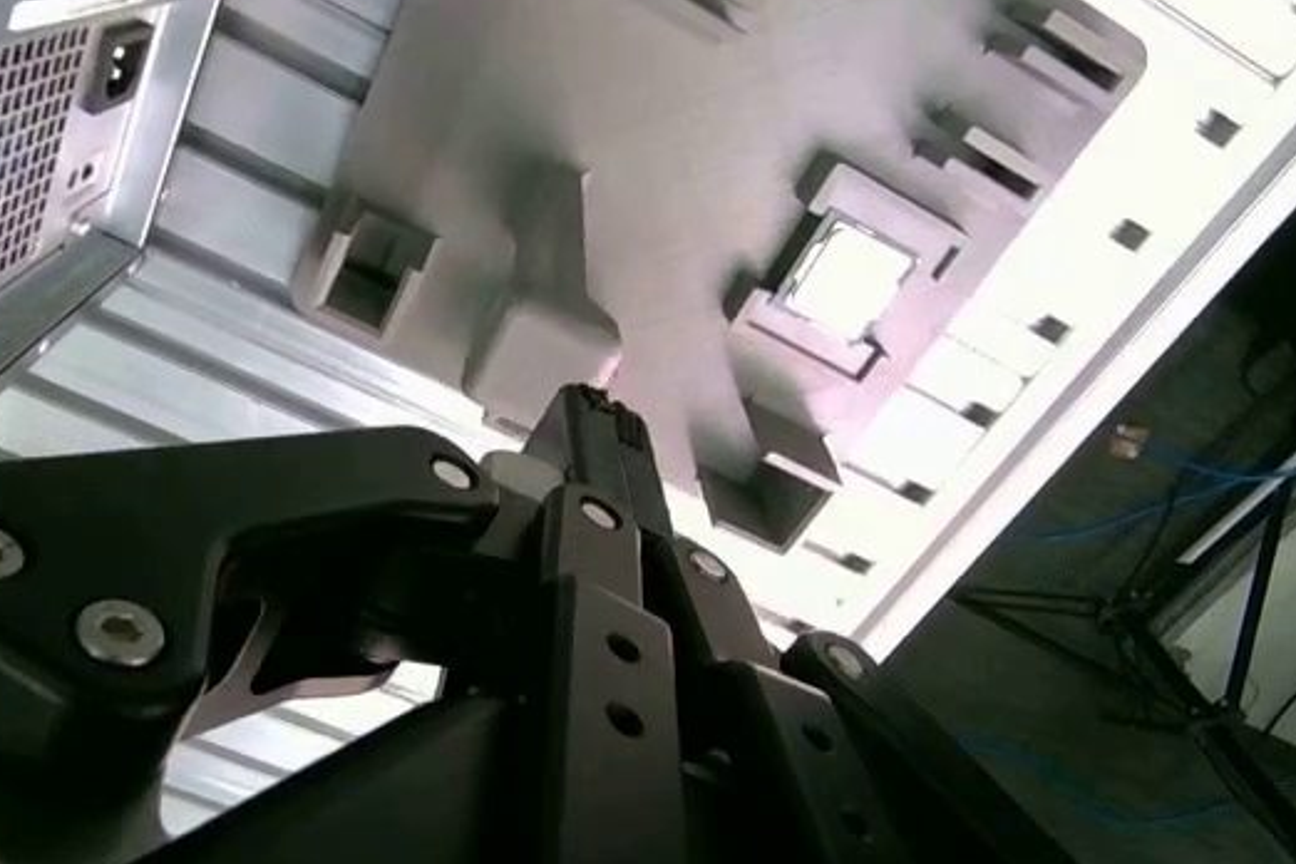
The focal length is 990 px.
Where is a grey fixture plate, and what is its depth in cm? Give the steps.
Position in the image: (532, 58)
Edges: (401, 18), (982, 275)
Span in pixels = √((982 − 401)² + (275 − 18)²) = 635 px
Physical span ≈ 21.6 cm
Distance = focal length × physical span / span in pixels = 990 × 21.6 / 635 = 33.7 cm
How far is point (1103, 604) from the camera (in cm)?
134.0
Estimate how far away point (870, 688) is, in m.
0.116
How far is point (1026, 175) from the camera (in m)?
0.305
